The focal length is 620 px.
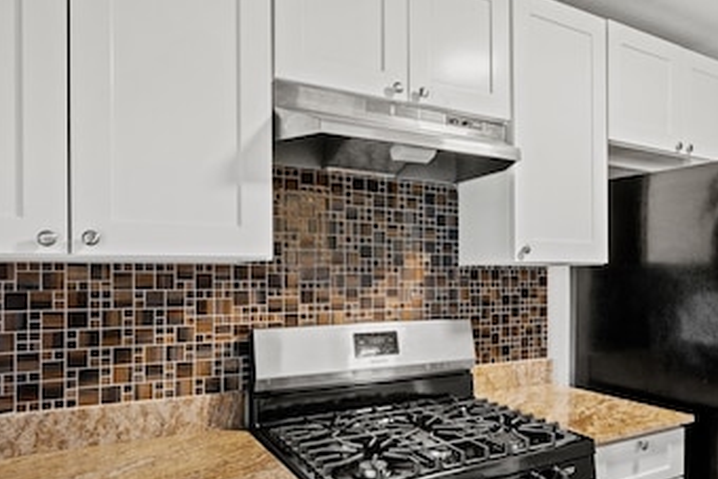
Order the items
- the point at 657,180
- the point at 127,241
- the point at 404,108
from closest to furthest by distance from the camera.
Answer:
1. the point at 127,241
2. the point at 404,108
3. the point at 657,180

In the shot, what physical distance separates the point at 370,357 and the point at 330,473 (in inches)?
26.6

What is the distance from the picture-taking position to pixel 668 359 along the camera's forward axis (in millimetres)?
2095

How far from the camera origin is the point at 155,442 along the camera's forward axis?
1786mm

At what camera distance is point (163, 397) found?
186 centimetres

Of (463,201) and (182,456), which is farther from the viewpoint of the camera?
(463,201)

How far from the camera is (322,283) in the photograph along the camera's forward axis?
209cm

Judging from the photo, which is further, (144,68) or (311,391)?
(311,391)

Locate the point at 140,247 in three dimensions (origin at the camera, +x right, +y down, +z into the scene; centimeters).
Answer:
(-49, 2, 153)

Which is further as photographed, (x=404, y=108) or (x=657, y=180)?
(x=657, y=180)

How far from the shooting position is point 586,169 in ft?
7.10

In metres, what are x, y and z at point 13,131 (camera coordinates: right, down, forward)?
(-0.70, -0.22, 1.44)

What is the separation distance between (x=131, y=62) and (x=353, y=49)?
1.86ft

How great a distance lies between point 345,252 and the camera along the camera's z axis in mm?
2130

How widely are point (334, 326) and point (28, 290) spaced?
2.74 feet

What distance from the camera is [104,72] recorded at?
59.8 inches

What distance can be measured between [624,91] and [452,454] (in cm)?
155

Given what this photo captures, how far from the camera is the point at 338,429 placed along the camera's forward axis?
1.80 meters

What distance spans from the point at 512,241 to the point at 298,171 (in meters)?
0.73

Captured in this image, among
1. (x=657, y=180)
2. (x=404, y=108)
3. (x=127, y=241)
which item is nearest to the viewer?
(x=127, y=241)

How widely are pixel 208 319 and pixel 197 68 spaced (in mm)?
731

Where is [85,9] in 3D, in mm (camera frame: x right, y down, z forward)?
(-580, -495, 1507)

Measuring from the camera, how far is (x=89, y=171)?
1.49m
